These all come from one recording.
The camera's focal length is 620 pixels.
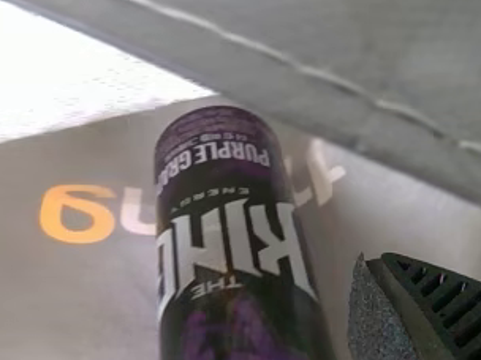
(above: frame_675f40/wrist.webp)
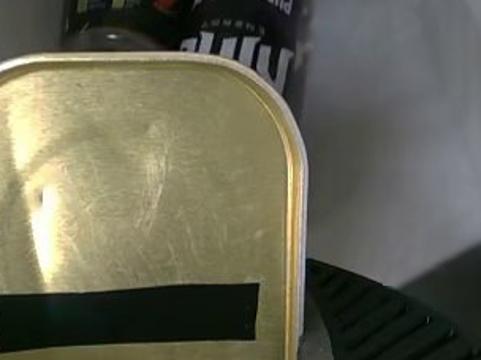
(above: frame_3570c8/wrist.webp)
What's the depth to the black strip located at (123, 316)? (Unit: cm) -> 9 cm
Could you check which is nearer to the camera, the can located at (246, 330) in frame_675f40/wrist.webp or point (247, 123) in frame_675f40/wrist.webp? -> The can located at (246, 330) in frame_675f40/wrist.webp
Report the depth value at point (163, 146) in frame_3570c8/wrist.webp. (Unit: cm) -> 9 cm
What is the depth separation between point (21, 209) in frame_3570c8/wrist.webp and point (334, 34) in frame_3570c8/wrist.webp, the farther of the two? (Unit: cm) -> 26 cm
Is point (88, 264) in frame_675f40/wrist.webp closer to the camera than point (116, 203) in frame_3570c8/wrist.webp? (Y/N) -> N
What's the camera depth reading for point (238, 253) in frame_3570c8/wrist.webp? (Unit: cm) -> 9 cm
